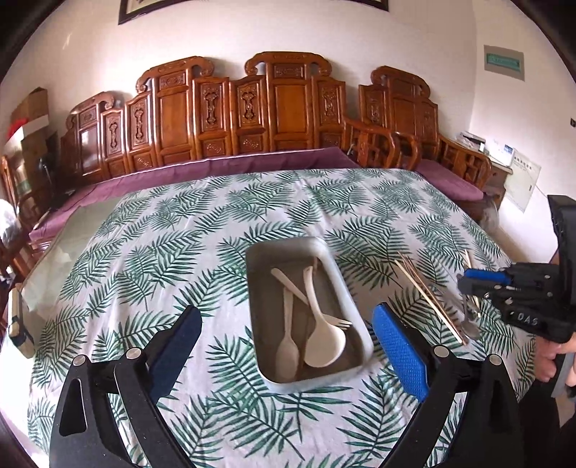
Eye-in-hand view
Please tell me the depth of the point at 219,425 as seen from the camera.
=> about 17.3 cm
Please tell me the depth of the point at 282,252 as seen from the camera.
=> about 34.3 cm
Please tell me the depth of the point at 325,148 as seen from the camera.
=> about 124.8 cm
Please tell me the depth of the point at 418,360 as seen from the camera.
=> about 6.7 cm
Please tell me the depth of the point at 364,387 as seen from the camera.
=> about 21.0 cm
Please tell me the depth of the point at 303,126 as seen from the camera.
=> about 117.6 cm
